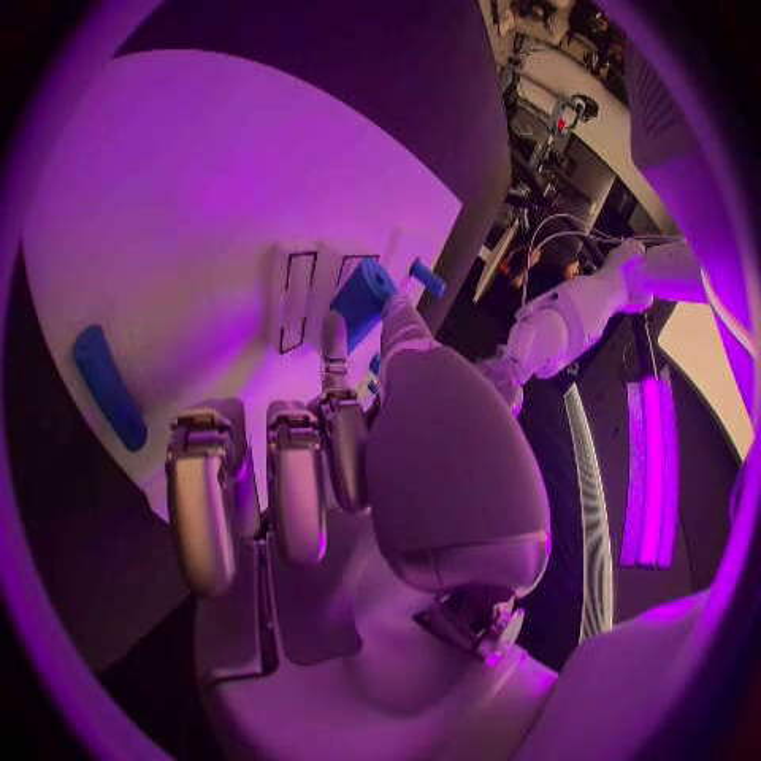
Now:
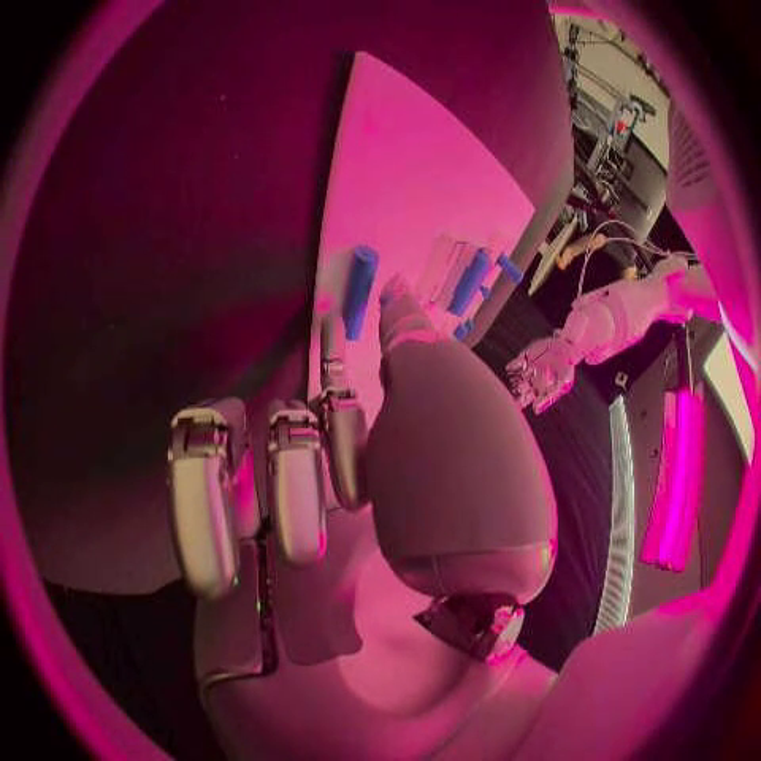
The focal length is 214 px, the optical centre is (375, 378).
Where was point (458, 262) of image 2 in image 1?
[316, 286]
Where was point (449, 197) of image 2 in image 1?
[262, 188]
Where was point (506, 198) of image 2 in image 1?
[406, 183]
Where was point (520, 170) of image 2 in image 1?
[426, 142]
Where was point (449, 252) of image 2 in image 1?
[285, 277]
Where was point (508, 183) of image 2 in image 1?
[404, 158]
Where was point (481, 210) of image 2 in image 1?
[354, 200]
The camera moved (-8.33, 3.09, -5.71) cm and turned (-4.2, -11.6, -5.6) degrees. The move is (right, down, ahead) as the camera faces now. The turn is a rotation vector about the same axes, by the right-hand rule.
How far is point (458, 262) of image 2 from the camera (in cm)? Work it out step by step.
In image 1: (316, 286)
Lens distortion: too large to triangulate
Depth ≈ 18.0 cm
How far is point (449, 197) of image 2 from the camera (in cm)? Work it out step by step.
In image 1: (262, 188)
Lens distortion: too large to triangulate
Depth ≈ 13.3 cm
